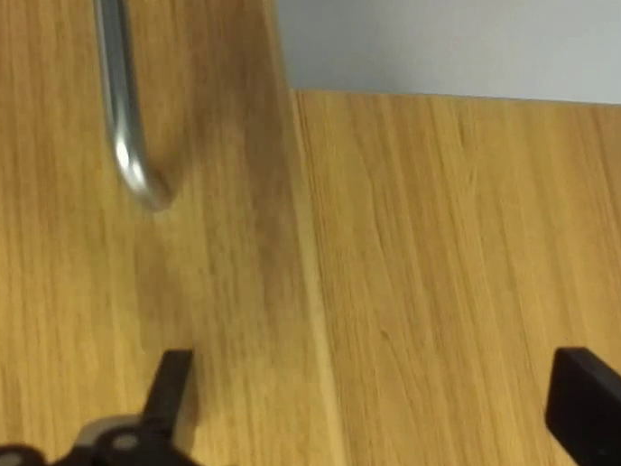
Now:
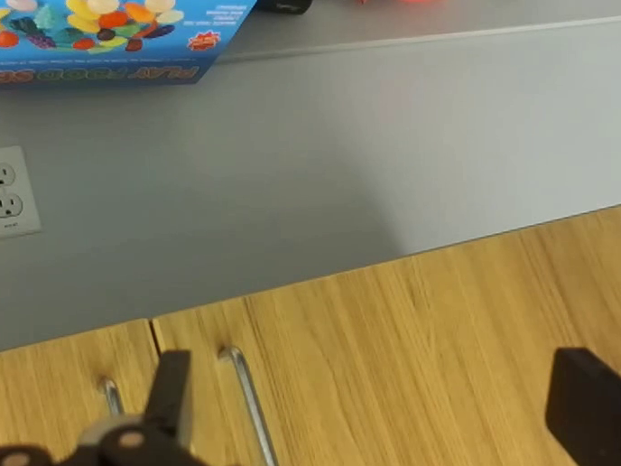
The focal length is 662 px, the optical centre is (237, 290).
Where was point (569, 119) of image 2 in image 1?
[614, 82]
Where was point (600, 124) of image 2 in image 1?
out of view
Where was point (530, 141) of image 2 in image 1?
[572, 95]
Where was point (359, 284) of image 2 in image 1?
[412, 112]
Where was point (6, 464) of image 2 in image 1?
on the gripper
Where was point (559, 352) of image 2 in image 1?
on the gripper
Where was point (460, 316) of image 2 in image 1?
[506, 169]
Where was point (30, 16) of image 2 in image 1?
out of view
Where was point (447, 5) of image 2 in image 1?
out of view
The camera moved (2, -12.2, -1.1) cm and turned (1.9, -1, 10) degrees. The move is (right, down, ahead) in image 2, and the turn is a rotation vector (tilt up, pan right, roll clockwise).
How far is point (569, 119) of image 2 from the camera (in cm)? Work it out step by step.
In image 1: (614, 82)
Lens distortion: small
Without the rotation = (614, 82) rotated by (-1.9, 1, -10) degrees = (585, 41)
Parallax in y = 41 - 119 = -78 px
Pixels from centre = 41 - 290 = -249 px
Depth = (focal length · move down - pixels from centre · move ahead) / parallax = (662 · (-12.2) - (-249) · (-1.1)) / (-78) = (-8076.4 - 273.9) / (-78) = -8350.3 / (-78) = 107.1 cm
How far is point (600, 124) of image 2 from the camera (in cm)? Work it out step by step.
In image 1: out of view, so can't triangulate
Depth ≈ 109.9 cm
